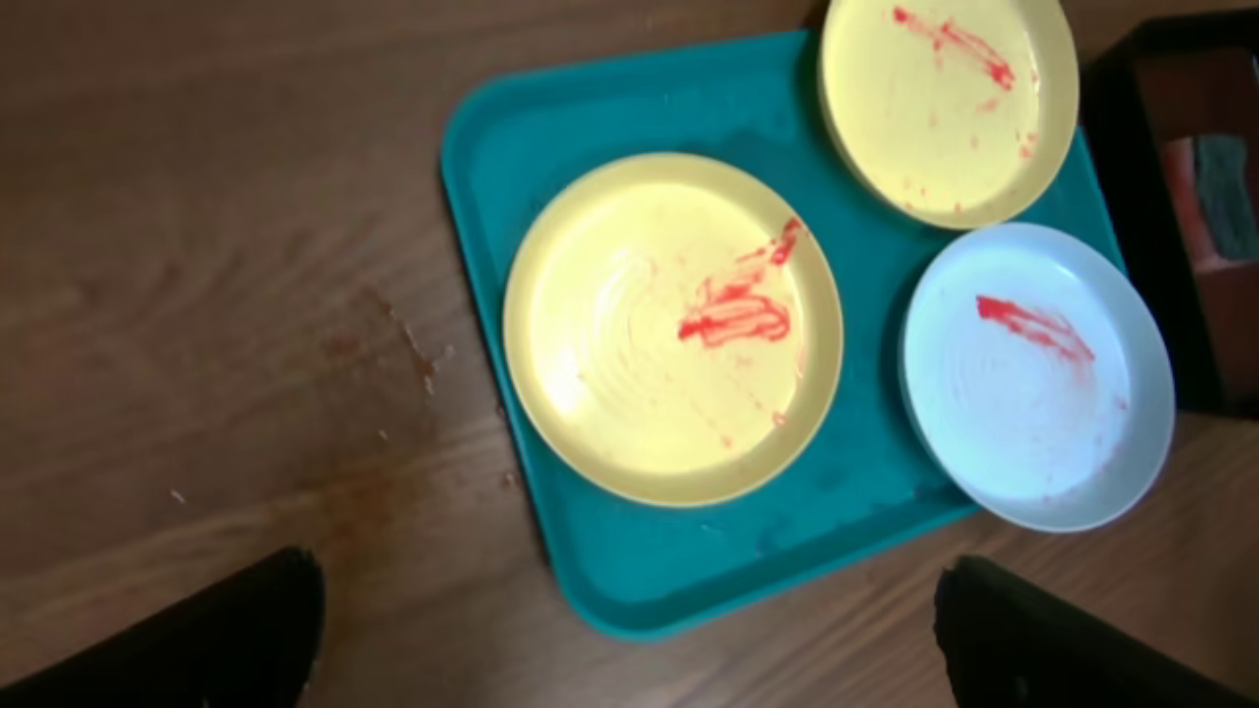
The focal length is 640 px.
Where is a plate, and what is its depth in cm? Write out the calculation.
Pixel: (675, 321)
Edges: (549, 206), (796, 453)
Span in pixels = sqrt((796 - 549)^2 + (453 - 206)^2) = 349 px
Physical span ≈ 18.7 cm
Distance from the camera = focal length * physical span / span in pixels = 640 * 18.7 / 349 = 34.3 cm
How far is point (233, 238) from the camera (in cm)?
30.9
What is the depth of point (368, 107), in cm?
33.1
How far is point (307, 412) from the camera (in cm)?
31.0
